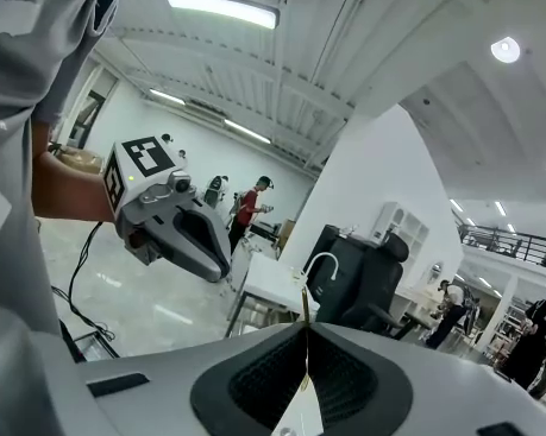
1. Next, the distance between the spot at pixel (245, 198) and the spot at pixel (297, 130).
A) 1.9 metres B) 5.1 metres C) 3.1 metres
A
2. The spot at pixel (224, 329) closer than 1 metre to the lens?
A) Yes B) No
B
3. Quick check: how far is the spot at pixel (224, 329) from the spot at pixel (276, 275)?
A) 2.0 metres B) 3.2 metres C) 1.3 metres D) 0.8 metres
D
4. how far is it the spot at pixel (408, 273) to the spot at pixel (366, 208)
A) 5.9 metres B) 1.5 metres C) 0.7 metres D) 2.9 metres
B
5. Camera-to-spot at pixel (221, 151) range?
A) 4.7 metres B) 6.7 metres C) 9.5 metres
A
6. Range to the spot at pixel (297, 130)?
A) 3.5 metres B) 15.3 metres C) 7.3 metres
A
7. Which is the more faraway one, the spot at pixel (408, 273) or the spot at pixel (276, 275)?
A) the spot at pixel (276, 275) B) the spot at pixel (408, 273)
B
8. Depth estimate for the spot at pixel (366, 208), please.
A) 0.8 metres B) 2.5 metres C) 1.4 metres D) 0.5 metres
B
